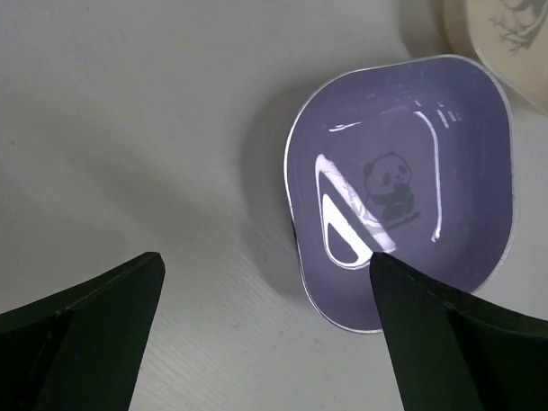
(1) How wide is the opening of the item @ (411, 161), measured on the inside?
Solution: 149 mm
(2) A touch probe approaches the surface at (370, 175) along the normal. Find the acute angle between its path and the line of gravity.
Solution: 1 deg
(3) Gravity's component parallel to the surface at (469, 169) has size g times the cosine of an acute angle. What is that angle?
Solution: 41 deg
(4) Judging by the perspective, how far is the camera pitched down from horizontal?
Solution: 72 deg
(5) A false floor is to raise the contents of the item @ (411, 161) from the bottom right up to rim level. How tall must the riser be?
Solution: 31 mm
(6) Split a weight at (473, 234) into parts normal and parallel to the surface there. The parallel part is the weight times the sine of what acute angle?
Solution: 53 deg
